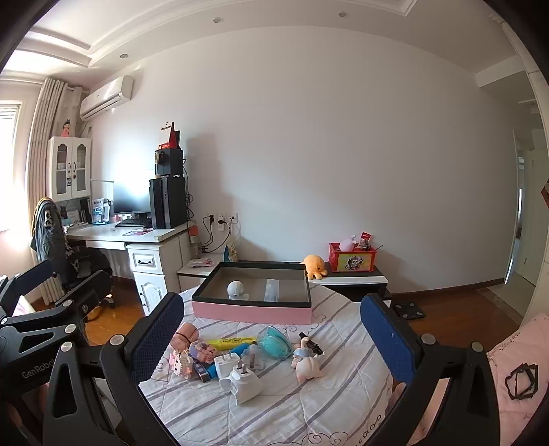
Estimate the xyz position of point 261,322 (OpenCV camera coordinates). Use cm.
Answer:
(-2.2, 20.1, 45.5)

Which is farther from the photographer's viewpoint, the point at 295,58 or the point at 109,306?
the point at 109,306

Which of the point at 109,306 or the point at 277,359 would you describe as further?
the point at 109,306

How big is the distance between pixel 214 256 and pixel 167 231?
0.44 metres

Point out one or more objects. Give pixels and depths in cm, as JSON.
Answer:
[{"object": "desk", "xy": [137, 237], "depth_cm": 119.3}, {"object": "figurine", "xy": [307, 364], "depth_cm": 29.4}, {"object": "yellow marker", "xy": [232, 341], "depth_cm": 37.4}, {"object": "pink box", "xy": [252, 295], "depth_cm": 53.9}, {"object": "round table", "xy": [275, 412], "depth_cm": 22.5}]

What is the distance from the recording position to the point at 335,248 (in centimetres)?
155.2

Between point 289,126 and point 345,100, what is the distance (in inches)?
20.88

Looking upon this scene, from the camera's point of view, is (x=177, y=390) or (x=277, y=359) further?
(x=277, y=359)

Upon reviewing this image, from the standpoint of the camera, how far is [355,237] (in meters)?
1.47

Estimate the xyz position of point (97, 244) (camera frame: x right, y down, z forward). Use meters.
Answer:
(-1.337, 0.074, 1.232)

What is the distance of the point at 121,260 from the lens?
193.3 cm

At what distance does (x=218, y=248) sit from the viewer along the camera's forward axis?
1697 millimetres

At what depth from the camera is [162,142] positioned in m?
1.32

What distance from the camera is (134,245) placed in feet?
3.90

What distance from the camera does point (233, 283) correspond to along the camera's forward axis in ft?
1.65

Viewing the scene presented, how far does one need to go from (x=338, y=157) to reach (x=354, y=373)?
1510mm

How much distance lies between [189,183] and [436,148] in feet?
7.34

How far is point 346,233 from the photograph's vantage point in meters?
1.60
